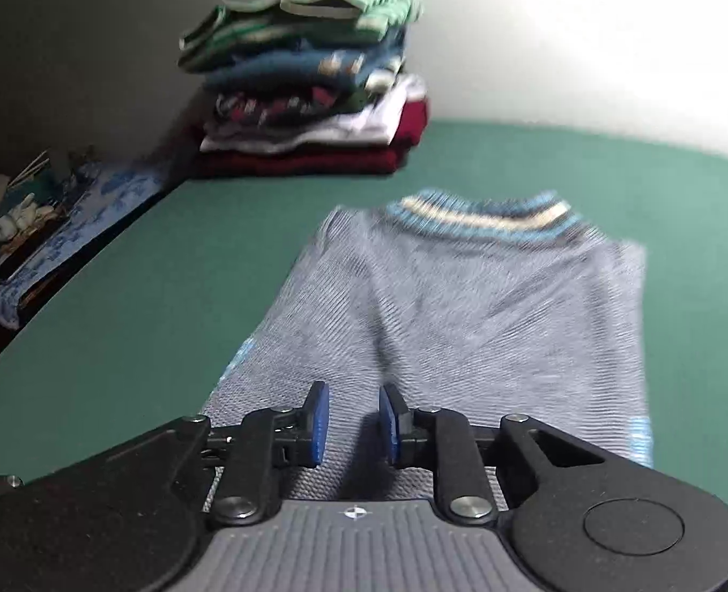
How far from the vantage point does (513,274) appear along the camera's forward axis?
250 millimetres

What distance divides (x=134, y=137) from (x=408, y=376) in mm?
910

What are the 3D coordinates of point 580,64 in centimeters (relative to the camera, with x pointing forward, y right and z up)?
(42.1, 29.9, 31.7)

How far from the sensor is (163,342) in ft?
0.86

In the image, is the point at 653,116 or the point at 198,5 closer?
the point at 653,116

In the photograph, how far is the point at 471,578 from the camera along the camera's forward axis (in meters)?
0.04

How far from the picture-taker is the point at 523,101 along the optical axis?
49.1 cm

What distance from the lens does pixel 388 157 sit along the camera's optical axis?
401 mm

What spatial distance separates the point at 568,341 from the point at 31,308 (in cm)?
59.1

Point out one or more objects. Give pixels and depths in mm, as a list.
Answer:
- grey sweater [467,315]: 230 mm

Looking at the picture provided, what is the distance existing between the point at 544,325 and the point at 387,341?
8.7cm

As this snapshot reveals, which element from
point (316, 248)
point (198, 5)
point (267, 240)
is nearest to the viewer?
point (316, 248)

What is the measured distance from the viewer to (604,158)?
397 millimetres

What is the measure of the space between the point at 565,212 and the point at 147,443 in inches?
11.83

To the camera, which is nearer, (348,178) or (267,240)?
(267,240)

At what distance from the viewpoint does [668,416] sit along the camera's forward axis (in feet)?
0.53

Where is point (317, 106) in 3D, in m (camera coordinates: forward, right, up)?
(0.384, -0.048, 0.198)

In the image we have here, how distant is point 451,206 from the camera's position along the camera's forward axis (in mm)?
305
